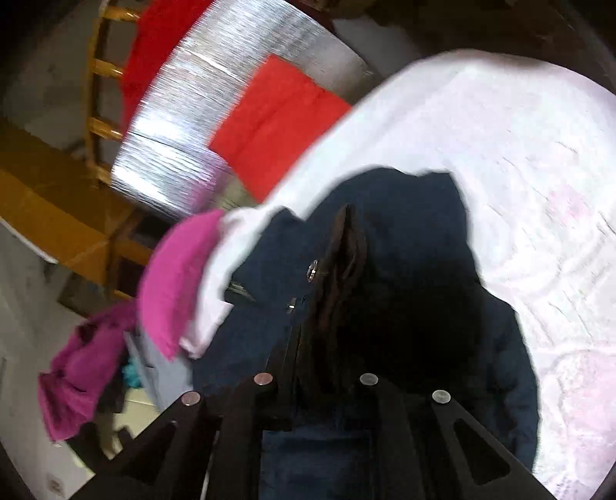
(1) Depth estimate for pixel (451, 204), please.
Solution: Pixel (451, 204) lies at roughly 14.3 cm from the camera.
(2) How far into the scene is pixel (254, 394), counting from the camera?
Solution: The camera sees pixel (254, 394) at a depth of 6.6 cm.
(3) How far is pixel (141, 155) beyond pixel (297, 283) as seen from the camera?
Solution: Relative to pixel (297, 283), pixel (141, 155) is further back by 38.8 cm.
